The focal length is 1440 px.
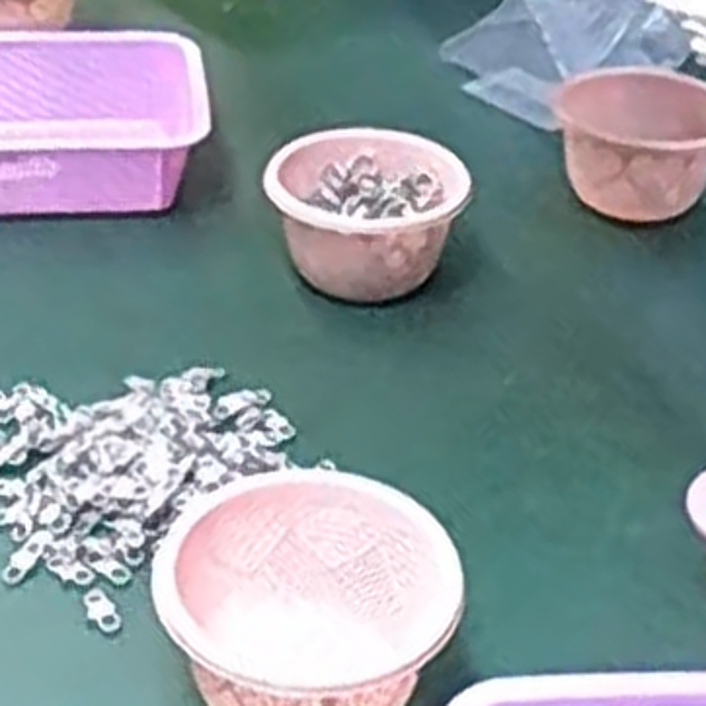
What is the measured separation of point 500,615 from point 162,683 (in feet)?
0.628

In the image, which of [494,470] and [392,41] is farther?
[392,41]

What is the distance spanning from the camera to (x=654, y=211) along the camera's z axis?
3.688 ft

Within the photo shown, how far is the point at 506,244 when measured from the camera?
3.632 ft

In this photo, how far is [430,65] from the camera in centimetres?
132.3

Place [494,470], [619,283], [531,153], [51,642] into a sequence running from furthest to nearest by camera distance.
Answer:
[531,153] > [619,283] > [494,470] > [51,642]

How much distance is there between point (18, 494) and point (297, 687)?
259 millimetres

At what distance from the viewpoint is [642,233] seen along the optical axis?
1.132 metres

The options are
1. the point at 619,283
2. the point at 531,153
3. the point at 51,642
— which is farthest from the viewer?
the point at 531,153

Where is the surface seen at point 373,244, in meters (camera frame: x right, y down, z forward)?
(0.014, -0.076, 1.003)

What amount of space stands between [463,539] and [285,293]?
0.262 meters

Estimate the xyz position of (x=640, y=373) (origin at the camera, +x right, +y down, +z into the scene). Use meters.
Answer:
(0.194, 0.014, 0.977)

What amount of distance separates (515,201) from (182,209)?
10.48 inches

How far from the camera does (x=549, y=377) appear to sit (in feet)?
3.208

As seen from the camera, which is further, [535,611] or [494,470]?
[494,470]

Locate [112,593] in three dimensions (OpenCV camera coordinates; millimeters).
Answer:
(-132, 132, 794)

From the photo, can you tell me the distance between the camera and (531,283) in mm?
1070

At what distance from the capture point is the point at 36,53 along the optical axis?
113.4cm

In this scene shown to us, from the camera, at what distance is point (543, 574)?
838mm

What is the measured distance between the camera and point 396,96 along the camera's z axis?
4.107 ft

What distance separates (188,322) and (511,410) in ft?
0.761

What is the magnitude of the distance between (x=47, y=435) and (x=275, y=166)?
0.269 meters

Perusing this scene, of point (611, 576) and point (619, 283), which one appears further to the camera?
point (619, 283)
